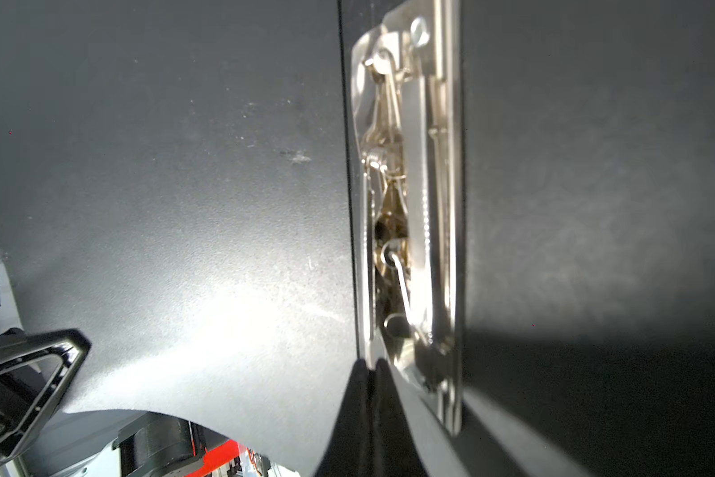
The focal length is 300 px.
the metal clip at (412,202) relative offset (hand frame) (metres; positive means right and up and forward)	[0.01, 0.05, 0.01]
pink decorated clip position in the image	not in view
